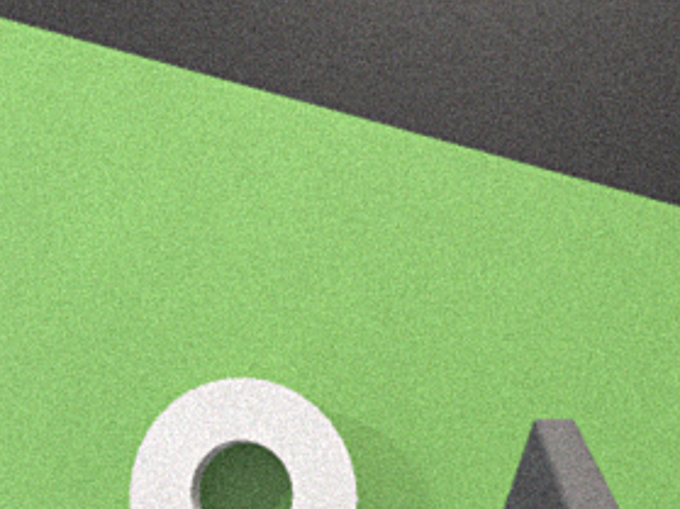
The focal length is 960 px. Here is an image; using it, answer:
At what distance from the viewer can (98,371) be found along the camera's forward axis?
1.078ft

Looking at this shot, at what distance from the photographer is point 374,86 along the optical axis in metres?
0.35

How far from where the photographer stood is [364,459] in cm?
32.2

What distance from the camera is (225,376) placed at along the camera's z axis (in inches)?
12.92

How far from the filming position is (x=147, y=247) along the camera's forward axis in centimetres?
33.9

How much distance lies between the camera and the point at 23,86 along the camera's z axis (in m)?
0.35

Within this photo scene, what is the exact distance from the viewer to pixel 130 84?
35.4cm

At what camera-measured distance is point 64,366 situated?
329 millimetres
